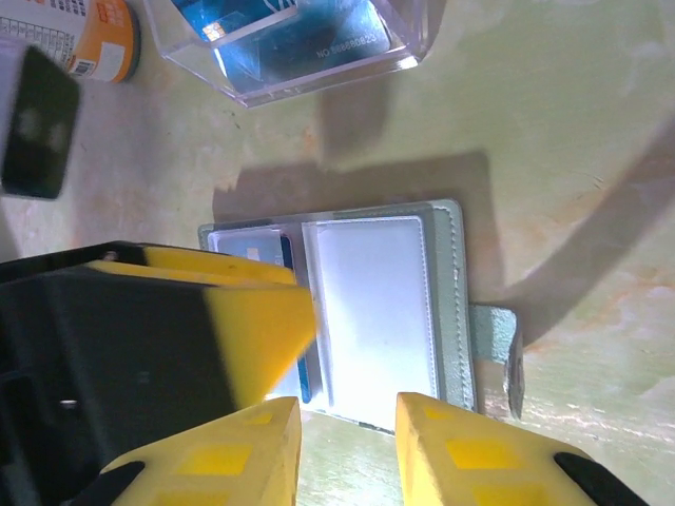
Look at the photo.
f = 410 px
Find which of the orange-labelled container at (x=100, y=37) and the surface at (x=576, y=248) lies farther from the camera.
As for the orange-labelled container at (x=100, y=37) and the surface at (x=576, y=248), the farther away is the orange-labelled container at (x=100, y=37).

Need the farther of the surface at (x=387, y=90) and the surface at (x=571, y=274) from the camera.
Comparing how far the surface at (x=387, y=90) and the surface at (x=571, y=274) are from the camera, the farther is the surface at (x=387, y=90).

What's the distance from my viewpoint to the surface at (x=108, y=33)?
The surface at (x=108, y=33) lies at roughly 24.3 cm from the camera.

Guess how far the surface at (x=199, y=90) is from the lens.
From the viewpoint of this photo, the surface at (x=199, y=90) is 23.4 cm away.

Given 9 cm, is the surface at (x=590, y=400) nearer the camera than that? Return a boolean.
false

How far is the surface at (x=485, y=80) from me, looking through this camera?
The estimated depth of the surface at (x=485, y=80) from the camera is 14.2 cm.

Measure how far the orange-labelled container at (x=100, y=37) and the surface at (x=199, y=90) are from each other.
From the orange-labelled container at (x=100, y=37) to the surface at (x=199, y=90) it is 7.1 cm.

